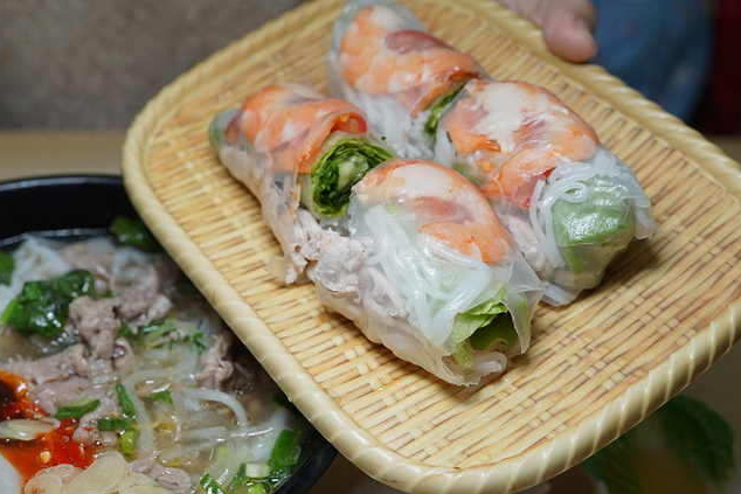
the fresh spring roll at <431, 271> width (real): 0.056 meters
the cooked shrimp at <440, 206> physical width: 0.023 meters
the cooked shrimp at <440, 206> maximum length: 0.052 meters
the cooked shrimp at <440, 206> observed depth: 0.361 meters
the fresh spring roll at <431, 271> distance to camera: 0.348 meters
